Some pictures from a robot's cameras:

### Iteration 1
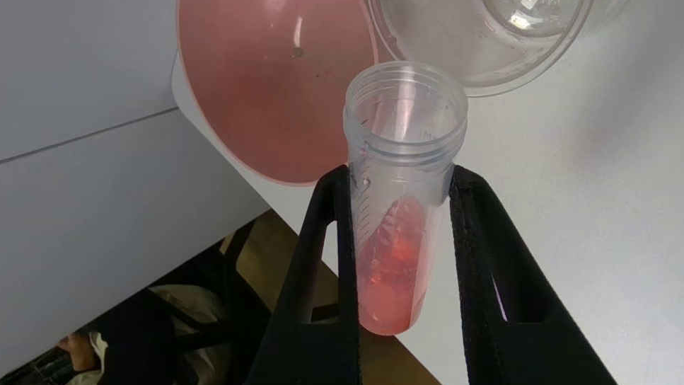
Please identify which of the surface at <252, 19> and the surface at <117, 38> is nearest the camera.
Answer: surface at <252, 19>
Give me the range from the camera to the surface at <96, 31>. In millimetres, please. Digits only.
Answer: 339
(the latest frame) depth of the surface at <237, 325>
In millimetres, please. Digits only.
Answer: 1024
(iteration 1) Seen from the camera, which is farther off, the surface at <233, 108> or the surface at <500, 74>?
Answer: surface at <233, 108>

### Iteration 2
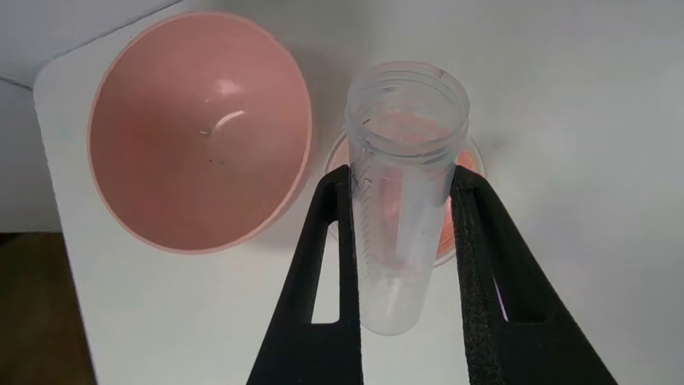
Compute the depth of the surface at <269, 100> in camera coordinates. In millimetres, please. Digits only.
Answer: 339
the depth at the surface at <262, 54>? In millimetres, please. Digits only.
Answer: 298
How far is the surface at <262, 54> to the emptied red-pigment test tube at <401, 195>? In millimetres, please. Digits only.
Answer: 211
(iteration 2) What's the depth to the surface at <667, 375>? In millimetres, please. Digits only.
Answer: 277
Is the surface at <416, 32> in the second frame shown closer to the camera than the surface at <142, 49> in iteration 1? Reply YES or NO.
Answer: YES.

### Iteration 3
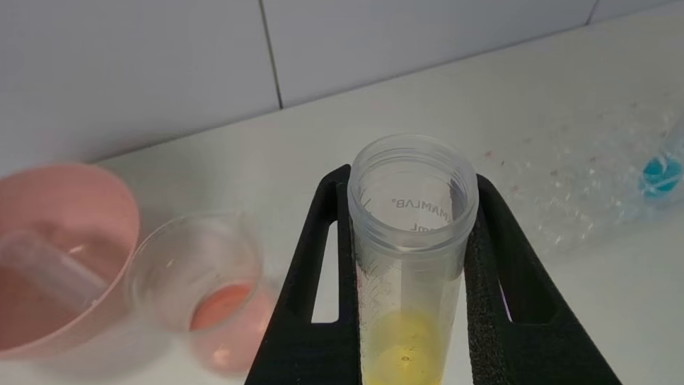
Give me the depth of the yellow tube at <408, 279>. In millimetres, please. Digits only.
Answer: 112
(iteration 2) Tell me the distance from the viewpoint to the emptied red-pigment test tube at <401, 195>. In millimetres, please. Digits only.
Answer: 119
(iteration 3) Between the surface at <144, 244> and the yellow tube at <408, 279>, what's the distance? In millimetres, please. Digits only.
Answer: 225

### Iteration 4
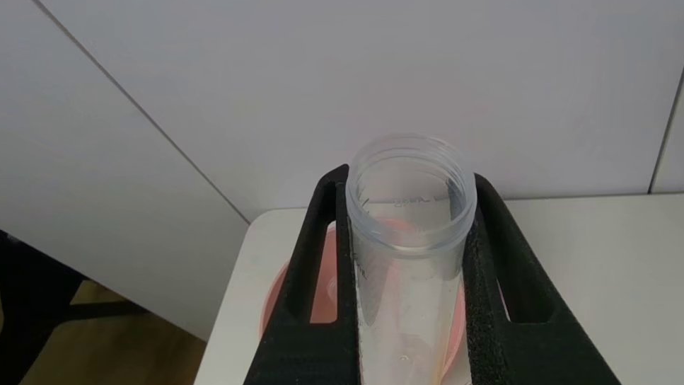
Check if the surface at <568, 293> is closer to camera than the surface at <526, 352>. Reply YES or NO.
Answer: NO.
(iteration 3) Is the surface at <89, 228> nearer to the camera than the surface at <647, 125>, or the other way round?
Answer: surface at <89, 228>
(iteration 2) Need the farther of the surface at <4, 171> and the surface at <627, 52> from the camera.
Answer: surface at <4, 171>
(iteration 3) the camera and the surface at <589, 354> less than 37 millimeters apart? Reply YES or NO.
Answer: NO.
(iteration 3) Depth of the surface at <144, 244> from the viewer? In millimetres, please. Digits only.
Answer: 289
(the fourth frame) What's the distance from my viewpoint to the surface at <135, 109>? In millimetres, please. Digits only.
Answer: 392
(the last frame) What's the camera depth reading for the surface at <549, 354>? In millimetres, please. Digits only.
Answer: 70
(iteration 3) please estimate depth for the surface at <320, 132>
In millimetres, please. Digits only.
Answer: 477
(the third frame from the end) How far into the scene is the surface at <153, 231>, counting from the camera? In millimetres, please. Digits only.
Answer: 300
